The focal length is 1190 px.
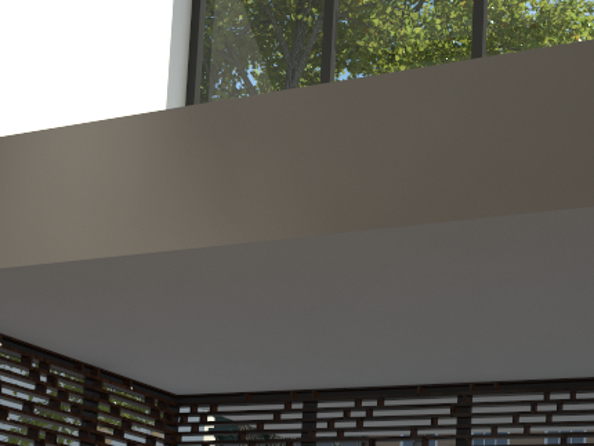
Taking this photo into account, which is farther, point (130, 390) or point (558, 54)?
point (130, 390)

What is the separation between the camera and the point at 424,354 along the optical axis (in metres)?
5.31

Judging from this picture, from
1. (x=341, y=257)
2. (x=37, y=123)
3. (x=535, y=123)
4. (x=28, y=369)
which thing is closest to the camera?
(x=535, y=123)

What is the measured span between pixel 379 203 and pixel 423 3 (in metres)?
3.18

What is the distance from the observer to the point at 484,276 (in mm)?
4141

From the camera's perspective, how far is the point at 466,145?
3691 millimetres

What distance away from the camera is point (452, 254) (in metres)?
3.94

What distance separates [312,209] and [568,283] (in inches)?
38.1

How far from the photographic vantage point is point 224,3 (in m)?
7.36

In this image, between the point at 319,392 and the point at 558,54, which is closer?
the point at 558,54

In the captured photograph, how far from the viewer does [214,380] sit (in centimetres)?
614

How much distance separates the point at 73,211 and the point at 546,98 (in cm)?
170

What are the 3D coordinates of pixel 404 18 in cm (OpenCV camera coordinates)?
(58, -106, 676)

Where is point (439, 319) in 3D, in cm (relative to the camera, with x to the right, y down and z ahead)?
(56, 38, 472)

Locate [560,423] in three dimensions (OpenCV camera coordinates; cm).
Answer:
(125, 93, 555)

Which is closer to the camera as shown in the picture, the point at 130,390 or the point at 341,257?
the point at 341,257

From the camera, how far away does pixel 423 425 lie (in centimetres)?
586

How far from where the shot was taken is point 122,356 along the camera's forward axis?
5729 mm

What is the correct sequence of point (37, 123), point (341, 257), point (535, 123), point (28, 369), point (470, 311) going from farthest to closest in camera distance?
1. point (37, 123)
2. point (28, 369)
3. point (470, 311)
4. point (341, 257)
5. point (535, 123)

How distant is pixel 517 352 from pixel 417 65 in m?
2.01

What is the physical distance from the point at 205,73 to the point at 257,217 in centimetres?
344

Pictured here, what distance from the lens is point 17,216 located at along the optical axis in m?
4.44

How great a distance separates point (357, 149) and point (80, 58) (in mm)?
2891
